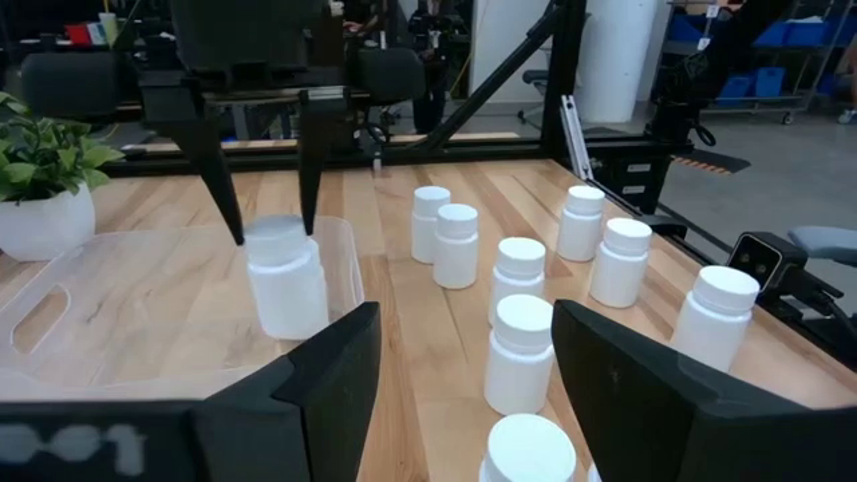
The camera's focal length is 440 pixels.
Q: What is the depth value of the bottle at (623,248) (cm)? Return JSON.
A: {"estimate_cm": 35.5}
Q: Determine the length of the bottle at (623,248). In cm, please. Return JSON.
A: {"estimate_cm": 7.7}
